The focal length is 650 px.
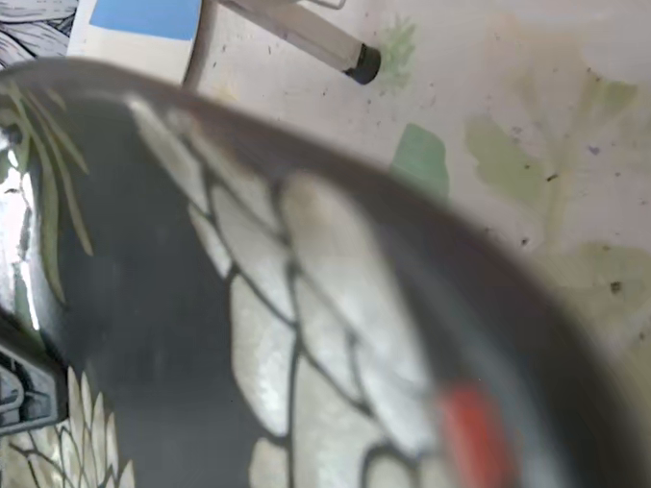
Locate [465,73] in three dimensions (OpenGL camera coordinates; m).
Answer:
(0.055, 0.064, -0.276)

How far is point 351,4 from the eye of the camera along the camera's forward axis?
332mm

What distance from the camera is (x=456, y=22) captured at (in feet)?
0.93

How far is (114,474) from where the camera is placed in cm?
14.5

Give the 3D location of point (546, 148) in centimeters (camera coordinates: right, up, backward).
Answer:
(7.7, 3.1, -24.4)

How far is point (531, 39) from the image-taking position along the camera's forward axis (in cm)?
25.6

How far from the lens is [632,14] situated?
231 millimetres

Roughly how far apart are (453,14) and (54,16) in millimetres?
504

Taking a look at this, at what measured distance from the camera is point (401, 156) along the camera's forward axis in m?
0.29

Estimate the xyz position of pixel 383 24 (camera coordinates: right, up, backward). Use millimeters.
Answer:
(25, 96, -314)

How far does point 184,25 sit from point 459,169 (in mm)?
256

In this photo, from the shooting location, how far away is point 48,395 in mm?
175

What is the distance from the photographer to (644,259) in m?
0.21

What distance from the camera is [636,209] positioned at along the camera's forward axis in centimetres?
21.9
